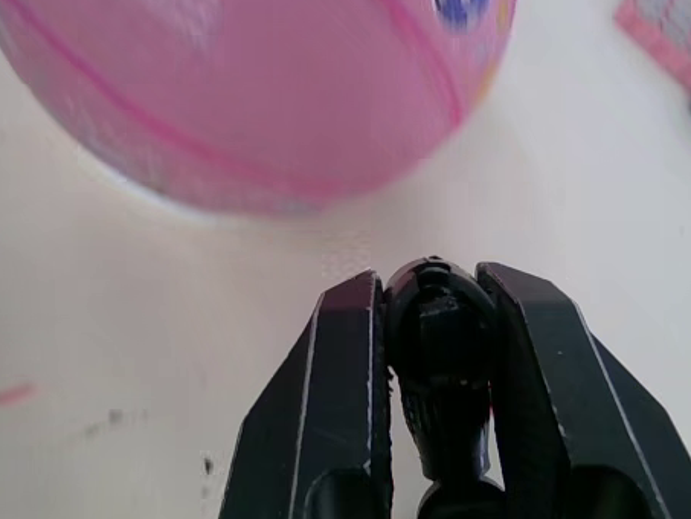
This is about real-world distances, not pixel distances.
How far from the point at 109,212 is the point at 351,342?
7.47 inches

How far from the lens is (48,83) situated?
0.156 meters

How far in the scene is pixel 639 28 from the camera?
0.497 metres

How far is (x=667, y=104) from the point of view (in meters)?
0.475

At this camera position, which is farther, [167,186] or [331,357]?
[167,186]

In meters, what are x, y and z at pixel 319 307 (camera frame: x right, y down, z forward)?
(-0.004, 0.007, 0.086)

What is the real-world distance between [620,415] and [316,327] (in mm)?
38

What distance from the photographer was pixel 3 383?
19.7 cm

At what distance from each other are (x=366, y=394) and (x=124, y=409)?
6.59 inches

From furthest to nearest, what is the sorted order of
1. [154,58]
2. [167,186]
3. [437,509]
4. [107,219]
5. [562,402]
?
[107,219]
[167,186]
[154,58]
[437,509]
[562,402]

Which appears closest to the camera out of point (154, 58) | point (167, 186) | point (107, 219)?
point (154, 58)

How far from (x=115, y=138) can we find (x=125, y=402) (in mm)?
96

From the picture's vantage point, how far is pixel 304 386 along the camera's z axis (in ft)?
0.229

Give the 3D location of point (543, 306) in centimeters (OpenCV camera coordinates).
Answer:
(2.7, 0.6, 7.9)

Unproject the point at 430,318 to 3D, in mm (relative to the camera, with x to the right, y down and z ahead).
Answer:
(12, 8, 83)

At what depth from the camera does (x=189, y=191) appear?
18.4cm

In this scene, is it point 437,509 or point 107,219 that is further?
point 107,219

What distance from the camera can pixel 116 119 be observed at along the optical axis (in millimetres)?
159

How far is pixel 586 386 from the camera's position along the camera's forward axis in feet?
0.214

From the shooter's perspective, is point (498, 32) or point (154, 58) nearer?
point (154, 58)

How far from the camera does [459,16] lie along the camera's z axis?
17.2cm

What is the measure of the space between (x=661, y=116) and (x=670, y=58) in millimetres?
81
